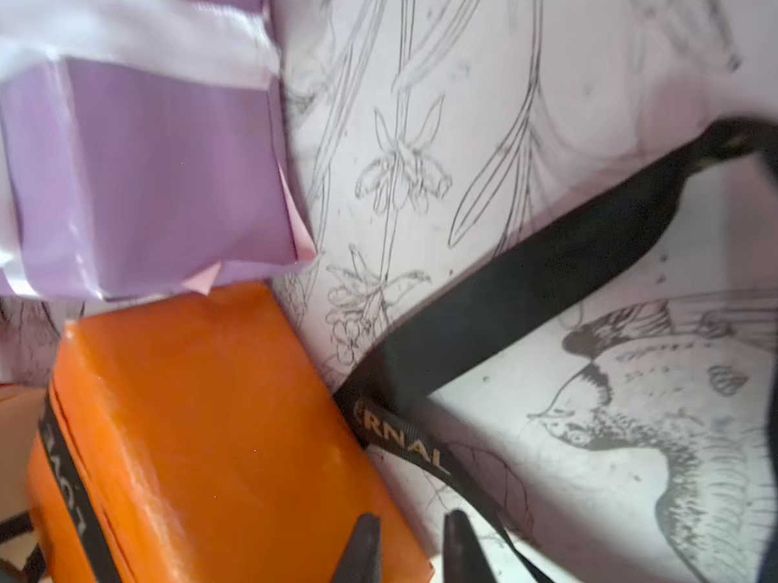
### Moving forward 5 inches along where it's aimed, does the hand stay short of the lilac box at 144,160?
No

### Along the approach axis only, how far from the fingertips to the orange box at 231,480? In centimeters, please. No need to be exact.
4 centimeters

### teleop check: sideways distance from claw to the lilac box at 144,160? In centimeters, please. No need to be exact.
Left by 8 centimeters

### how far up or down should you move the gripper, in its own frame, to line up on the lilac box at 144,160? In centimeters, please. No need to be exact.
Up by 6 centimeters

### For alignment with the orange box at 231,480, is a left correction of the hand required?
Yes

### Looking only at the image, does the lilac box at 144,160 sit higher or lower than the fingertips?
Higher

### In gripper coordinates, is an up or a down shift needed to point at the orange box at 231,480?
Down

